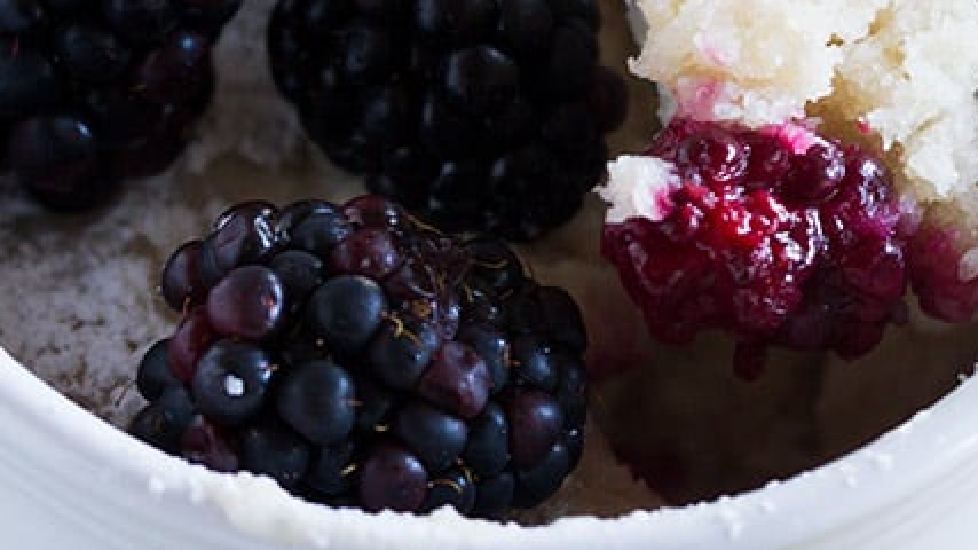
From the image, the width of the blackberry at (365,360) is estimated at 19 millimeters.
